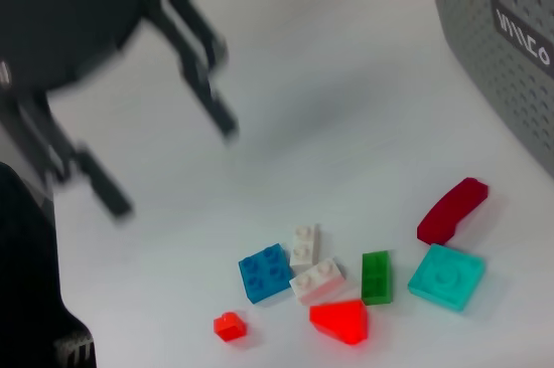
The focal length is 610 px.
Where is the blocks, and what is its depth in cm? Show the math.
Pixel: (339, 319)
Opposite edges: (311, 322), (368, 322)
Size in pixels = 368 − 311 = 57 px
Physical size ≈ 3.3 cm
Depth = focal length × physical size ÷ size in pixels = 610 × 3.3 ÷ 57 = 35.3 cm
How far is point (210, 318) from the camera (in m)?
0.410
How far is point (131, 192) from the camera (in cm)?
51.5
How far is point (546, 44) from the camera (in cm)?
27.2
